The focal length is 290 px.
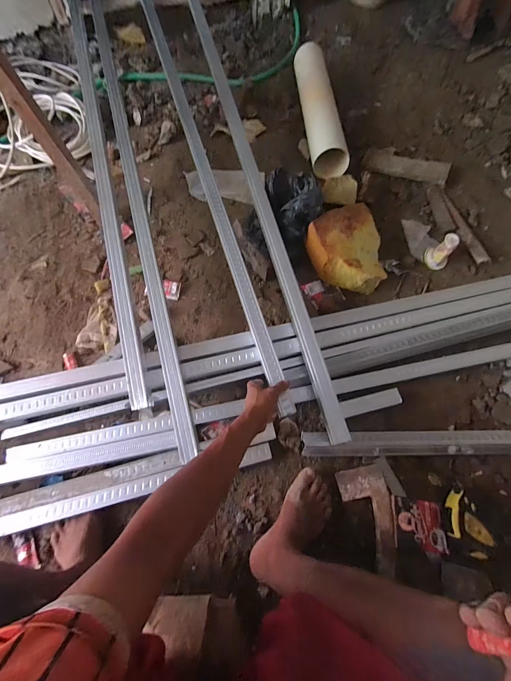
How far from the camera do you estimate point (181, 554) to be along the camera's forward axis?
12.63 inches

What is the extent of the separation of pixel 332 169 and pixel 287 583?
3.430 ft

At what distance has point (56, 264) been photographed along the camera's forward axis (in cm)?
89.6

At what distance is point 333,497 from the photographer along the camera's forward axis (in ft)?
1.997

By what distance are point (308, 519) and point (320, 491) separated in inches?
2.22

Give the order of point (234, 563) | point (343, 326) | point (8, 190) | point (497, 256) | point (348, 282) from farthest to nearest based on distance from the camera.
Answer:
point (8, 190) > point (497, 256) > point (348, 282) > point (343, 326) > point (234, 563)

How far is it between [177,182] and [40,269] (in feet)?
1.719

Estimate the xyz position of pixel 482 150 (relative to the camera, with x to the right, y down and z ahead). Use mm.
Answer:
(790, -664, 1027)

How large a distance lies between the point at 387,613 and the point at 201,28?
1543 millimetres

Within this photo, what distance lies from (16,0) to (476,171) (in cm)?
176.5

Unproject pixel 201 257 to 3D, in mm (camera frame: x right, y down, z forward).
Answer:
(-166, -256, 907)

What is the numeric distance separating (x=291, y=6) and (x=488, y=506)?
191.6 centimetres

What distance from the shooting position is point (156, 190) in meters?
1.011

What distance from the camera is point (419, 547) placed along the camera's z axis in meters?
0.575

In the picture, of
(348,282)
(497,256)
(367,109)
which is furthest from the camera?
(367,109)

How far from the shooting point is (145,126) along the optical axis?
1.141 metres

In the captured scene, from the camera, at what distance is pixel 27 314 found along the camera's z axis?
2.688 feet

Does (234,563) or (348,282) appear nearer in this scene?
(234,563)

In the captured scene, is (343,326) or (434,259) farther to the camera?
(434,259)

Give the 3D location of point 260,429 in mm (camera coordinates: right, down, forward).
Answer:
(8, 156, 519)

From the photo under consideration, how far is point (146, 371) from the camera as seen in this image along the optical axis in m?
0.656

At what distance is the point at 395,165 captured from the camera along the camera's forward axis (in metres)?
0.984

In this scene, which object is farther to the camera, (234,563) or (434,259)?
(434,259)
